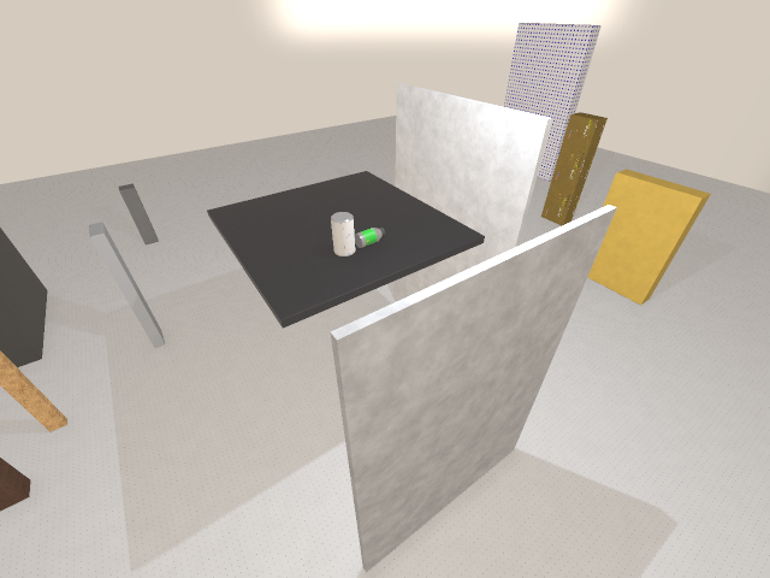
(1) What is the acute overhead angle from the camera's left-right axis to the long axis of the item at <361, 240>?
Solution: 37°
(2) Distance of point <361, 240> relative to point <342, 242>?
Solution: 2.8 in
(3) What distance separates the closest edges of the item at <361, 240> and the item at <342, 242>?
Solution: 0.6 in
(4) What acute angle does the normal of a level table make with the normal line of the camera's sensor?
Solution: 52°
